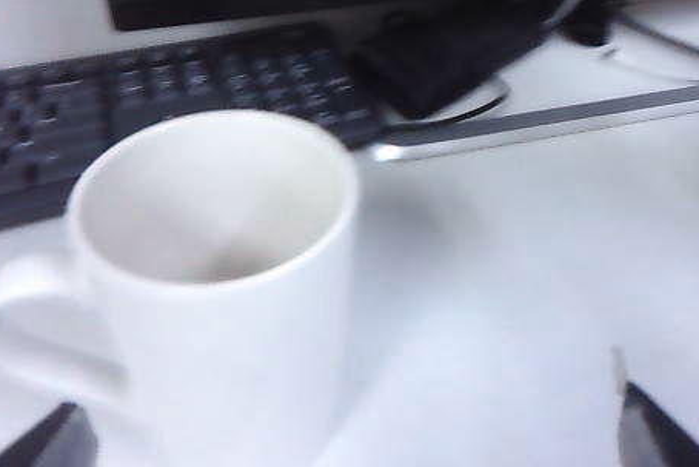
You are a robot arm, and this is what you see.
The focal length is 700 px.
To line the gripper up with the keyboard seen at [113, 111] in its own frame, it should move 16.8 cm to the left and 10.4 cm down.
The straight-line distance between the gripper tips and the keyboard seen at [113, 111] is 35.5 cm.
